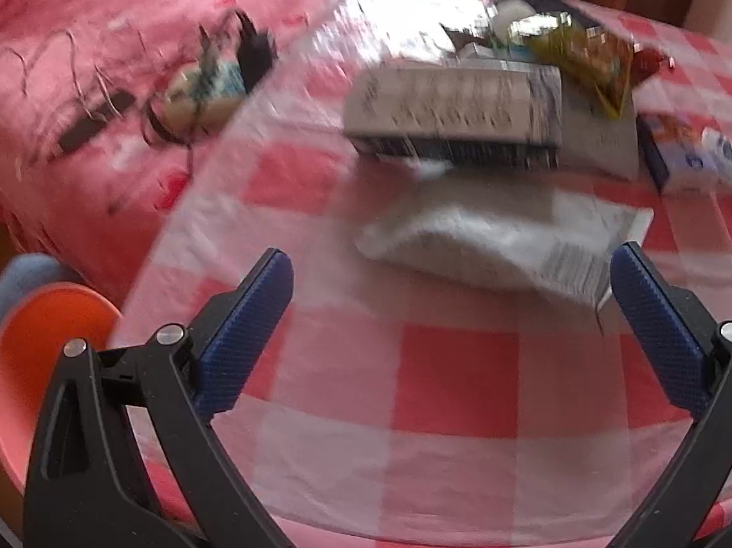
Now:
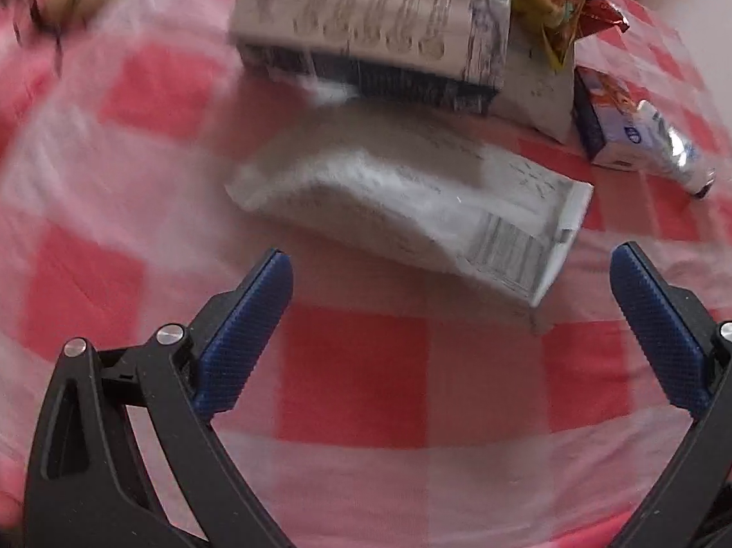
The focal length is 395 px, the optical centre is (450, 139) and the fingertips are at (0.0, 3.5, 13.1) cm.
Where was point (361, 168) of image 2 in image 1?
[457, 218]
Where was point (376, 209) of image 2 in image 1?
[469, 247]
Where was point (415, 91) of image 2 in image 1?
[496, 157]
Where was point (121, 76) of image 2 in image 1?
[257, 169]
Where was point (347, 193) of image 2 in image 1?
[447, 238]
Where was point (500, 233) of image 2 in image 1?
[567, 255]
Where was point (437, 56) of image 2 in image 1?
[506, 127]
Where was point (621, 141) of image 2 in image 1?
[683, 170]
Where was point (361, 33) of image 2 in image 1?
[446, 118]
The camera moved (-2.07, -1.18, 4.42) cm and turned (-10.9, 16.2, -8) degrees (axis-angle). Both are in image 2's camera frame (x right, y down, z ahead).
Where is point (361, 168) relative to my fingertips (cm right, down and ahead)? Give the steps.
Same point in image 1: (457, 218)
Lens distortion: small
Corrected for the turn = (457, 218) rotated by (10.9, -16.2, 8) degrees = (338, 135)
Shift in y = 135 - 168 = -33 px
Pixels from centre = 135 - 139 = -4 px
Depth = (focal length · move down - pixels from centre · move ahead) / shift = (395 · (-1.18) - (-4) · 4.42) / (-33) = (-466.1 - (-17.68)) / (-33) = -448.42 / (-33) = 13.6 cm
Right of the camera = (x - centre x) · depth / focal length = (361 - 450) · 13.6 / 395 = -3.1 cm
Down from the camera = (y - centre y) · depth / focal length = (168 - 139) · 13.6 / 395 = 1.0 cm
Offset = (right, down, depth) - fingertips = (-3.1, 1.0, 13.6) - (0.0, 3.5, 13.1) = (-3.1, -2.5, 0.5) cm
Between the fingers? no
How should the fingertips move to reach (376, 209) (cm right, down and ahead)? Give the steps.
Same point in image 1: (469, 247)
Lens distortion: small
Corrected for the turn = (469, 247) rotated by (10.9, -16.2, 8) degrees = (347, 165)
Shift in y = 165 - 209 = -44 px
Pixels from centre = 165 - 139 = 26 px
Depth = (focal length · move down - pixels from centre · move ahead) / shift = (395 · (-1.18) - 26 · 4.42) / (-44) = (-466.1 - 114.92) / (-44) = -581.02 / (-44) = 13.2 cm
Right of the camera = (x - centre x) · depth / focal length = (376 - 450) · 13.2 / 395 = -2.5 cm
Down from the camera = (y - centre y) · depth / focal length = (209 - 139) · 13.2 / 395 = 2.3 cm
Offset = (right, down, depth) - fingertips = (-2.5, 2.3, 13.2) - (0.0, 3.5, 13.1) = (-2.5, -1.2, 0.1) cm
Between the fingers? maybe
